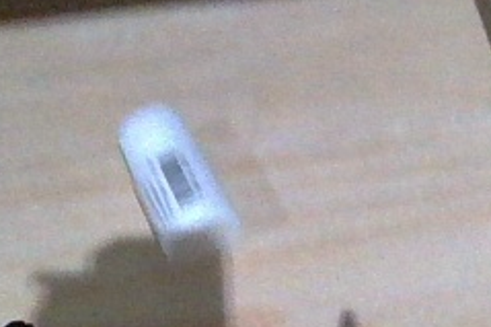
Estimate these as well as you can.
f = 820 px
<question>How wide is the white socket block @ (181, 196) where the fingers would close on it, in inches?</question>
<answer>1.2 in.</answer>
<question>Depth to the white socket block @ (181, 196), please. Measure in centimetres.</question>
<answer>29.7 cm.</answer>
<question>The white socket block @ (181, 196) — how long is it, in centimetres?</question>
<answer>6.2 cm.</answer>
